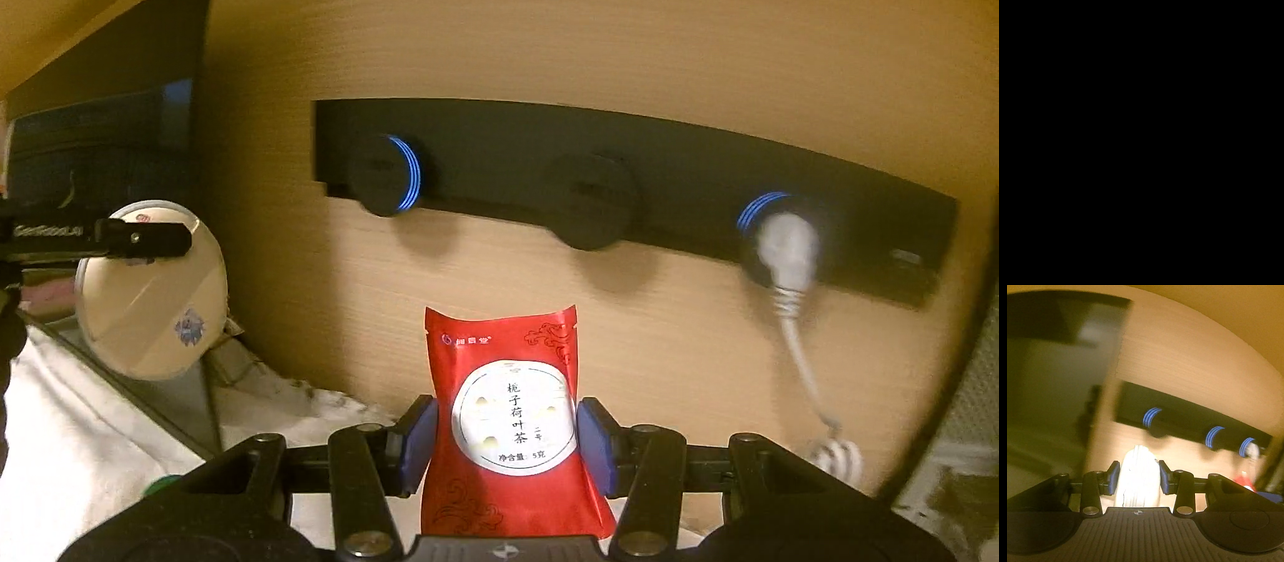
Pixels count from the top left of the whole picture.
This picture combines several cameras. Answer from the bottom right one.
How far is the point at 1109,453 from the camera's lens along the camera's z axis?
1.128ft

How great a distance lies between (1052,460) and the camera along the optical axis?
0.195 metres

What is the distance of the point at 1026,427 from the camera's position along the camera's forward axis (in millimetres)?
178

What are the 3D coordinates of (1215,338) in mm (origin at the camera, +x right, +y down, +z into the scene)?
(168, -201, 314)

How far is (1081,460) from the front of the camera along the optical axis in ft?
0.672

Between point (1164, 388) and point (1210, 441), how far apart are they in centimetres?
15.6

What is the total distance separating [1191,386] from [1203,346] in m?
0.100

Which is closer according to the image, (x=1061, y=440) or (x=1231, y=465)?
(x=1061, y=440)

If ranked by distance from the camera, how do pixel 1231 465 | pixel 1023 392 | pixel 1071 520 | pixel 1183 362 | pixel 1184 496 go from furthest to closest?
pixel 1231 465 → pixel 1183 362 → pixel 1023 392 → pixel 1184 496 → pixel 1071 520

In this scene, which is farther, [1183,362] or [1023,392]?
[1183,362]

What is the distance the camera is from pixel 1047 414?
0.596ft

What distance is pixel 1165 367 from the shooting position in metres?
0.312

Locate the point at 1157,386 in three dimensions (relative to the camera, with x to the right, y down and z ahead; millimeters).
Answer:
(24, -77, 318)

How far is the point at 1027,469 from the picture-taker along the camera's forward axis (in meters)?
0.188

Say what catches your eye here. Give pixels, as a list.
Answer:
- round cream zip case (1138,477)

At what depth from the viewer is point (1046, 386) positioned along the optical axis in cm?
17.4

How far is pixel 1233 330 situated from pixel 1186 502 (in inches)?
16.72

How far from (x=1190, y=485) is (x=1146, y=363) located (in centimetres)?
27.1
